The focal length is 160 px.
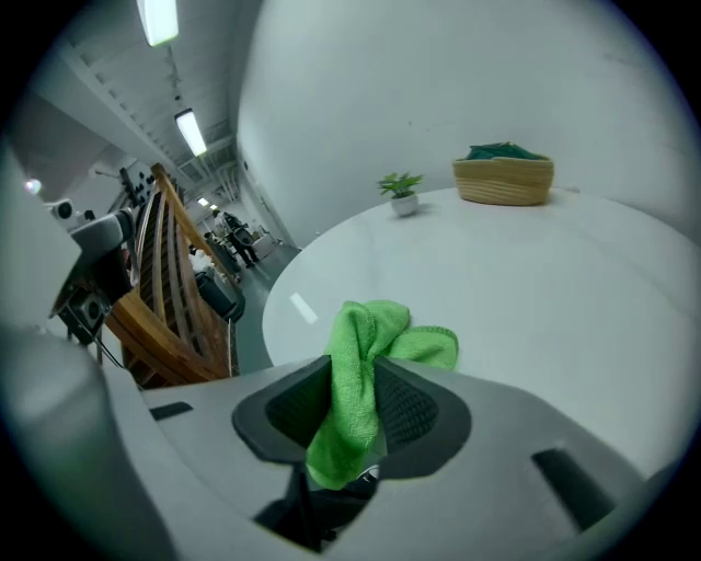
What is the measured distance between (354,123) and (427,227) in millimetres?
623

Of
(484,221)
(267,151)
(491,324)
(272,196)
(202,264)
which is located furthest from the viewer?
(272,196)

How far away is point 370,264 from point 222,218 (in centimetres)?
405.6

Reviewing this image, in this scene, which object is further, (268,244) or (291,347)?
(268,244)

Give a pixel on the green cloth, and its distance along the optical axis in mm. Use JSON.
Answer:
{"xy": [378, 330], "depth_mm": 120}

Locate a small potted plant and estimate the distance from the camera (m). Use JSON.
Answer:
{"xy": [401, 187], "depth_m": 0.311}

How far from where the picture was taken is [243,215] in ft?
12.25

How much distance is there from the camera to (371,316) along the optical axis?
0.12 m

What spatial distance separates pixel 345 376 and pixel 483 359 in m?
0.10

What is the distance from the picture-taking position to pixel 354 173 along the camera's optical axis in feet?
2.43

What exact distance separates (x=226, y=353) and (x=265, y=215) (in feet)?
9.61

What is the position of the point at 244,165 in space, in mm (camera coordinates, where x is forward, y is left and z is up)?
(2423, 1995, 2058)

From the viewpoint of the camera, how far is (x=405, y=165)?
522 millimetres

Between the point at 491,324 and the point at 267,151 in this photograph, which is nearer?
the point at 491,324

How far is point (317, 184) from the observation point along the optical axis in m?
1.06

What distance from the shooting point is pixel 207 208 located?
10.476ft

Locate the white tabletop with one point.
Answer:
(548, 290)

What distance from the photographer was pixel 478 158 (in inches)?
9.96

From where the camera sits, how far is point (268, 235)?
3851mm

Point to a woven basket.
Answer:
(504, 180)

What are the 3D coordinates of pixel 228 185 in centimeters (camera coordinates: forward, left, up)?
(328.6, 311.4, 228.4)
